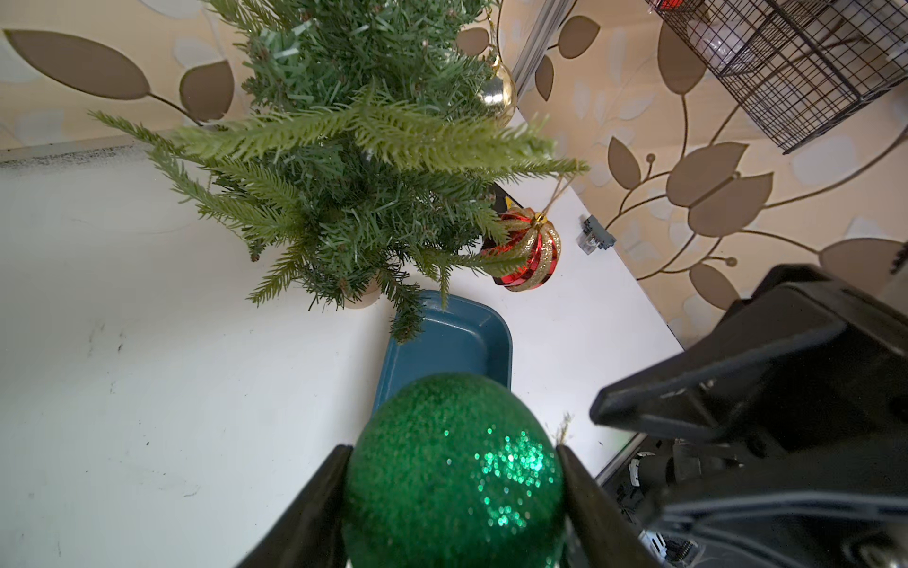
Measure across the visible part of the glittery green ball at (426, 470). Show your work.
Real span ~ 5.0 cm
Endpoints: (347, 470), (561, 470)
Span in the image = 561 - 347 = 214 px
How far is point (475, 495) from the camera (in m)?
0.07
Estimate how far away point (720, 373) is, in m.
0.11
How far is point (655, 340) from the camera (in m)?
0.60
